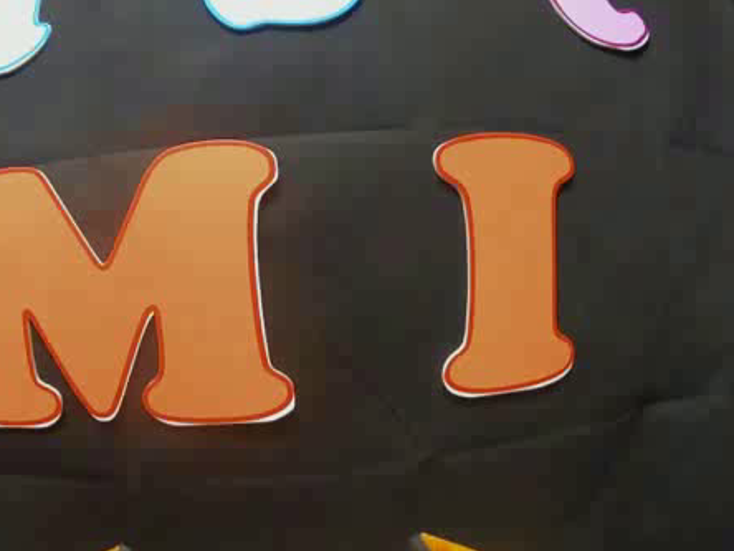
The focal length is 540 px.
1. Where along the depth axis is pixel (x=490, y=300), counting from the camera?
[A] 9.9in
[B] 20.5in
B
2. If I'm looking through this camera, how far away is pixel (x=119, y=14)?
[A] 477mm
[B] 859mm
A
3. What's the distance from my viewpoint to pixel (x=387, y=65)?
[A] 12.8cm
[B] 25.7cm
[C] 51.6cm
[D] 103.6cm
C
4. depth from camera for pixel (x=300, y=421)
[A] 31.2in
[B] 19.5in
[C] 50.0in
B
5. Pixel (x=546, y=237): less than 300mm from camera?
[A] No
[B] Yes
A
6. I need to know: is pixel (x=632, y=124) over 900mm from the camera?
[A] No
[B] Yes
A
